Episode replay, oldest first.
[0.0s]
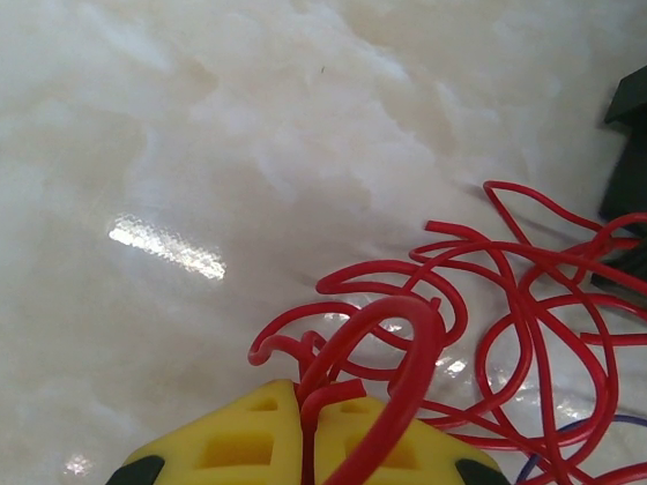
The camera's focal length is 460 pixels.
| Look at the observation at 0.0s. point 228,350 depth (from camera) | 12 centimetres. |
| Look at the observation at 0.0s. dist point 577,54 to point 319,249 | 10 centimetres. |
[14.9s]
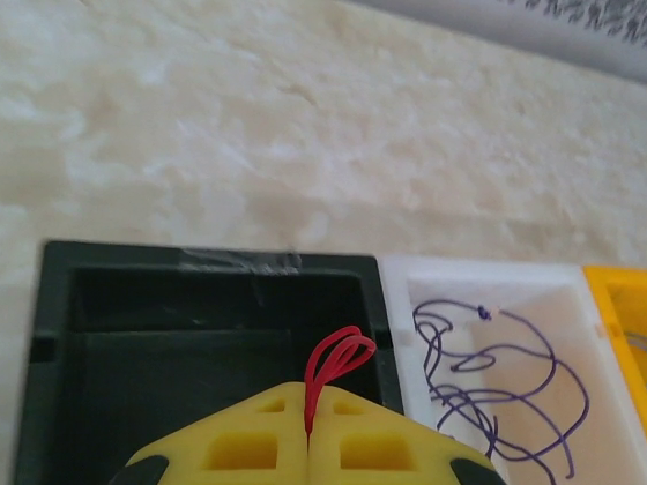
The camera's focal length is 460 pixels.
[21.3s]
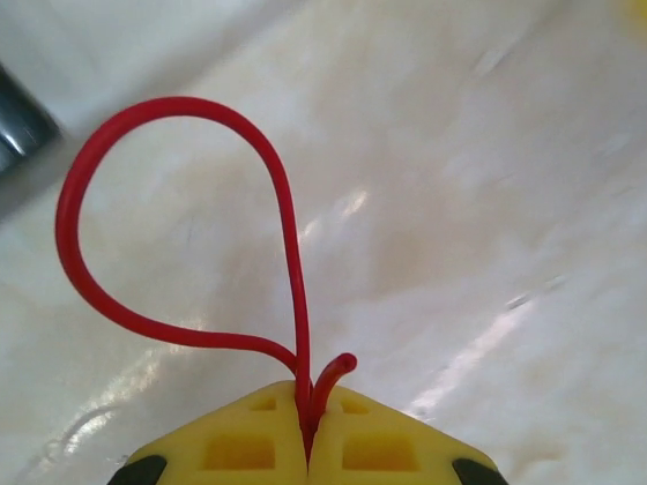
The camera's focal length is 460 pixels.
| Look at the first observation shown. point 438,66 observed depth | 13 centimetres. |
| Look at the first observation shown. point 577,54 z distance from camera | 14 centimetres. |
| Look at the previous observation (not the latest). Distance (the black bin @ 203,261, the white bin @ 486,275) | 13 centimetres. |
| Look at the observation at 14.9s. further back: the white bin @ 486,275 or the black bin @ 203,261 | The white bin. |
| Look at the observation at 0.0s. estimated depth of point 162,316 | 12 centimetres. |
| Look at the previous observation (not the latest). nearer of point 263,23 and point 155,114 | Point 155,114. |
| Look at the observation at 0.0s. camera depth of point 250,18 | 13 centimetres. |
